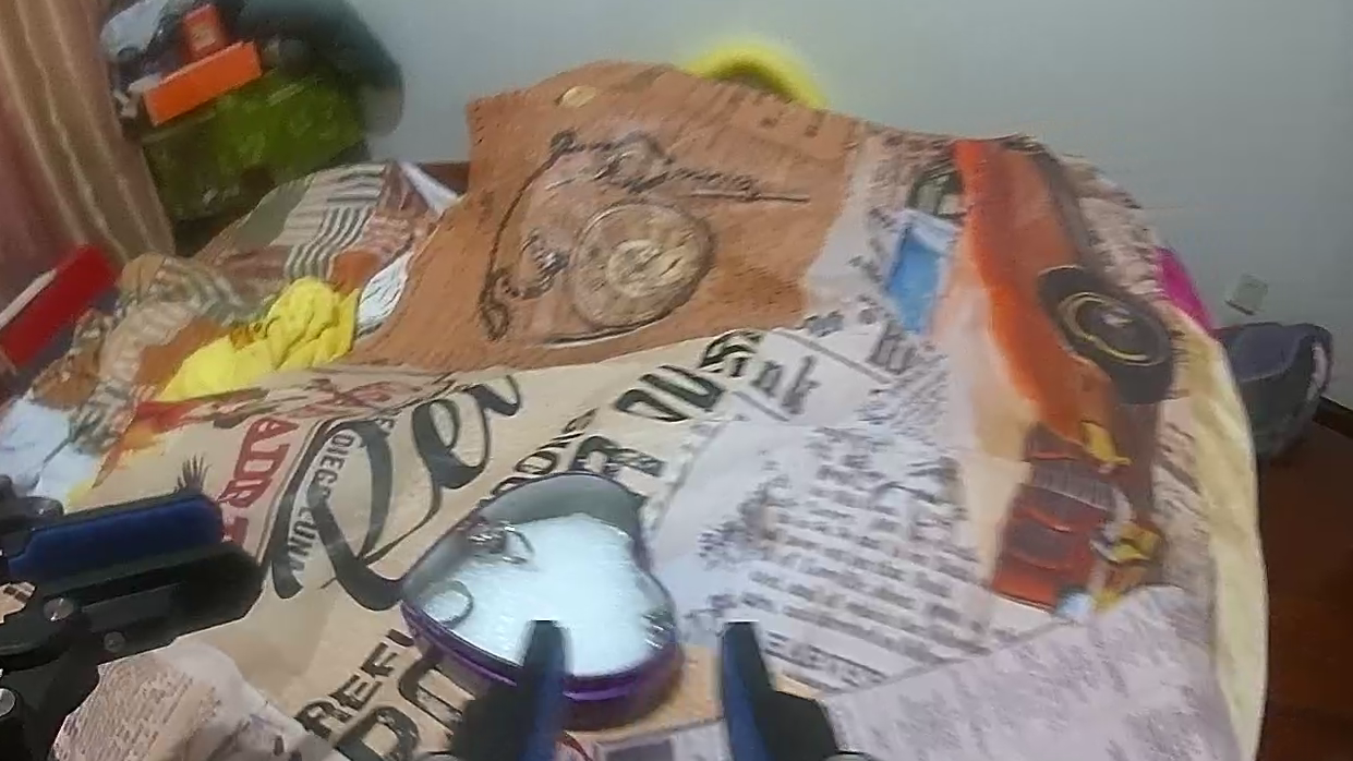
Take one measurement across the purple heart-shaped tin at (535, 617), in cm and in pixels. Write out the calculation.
Actual size ≈ 8.6 cm
Edges: (436, 654), (653, 575)
Size in pixels = √((653 − 436)² + (654 − 575)²) = 231 px
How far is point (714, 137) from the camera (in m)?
0.578
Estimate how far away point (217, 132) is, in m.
1.160
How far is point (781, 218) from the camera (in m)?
0.516
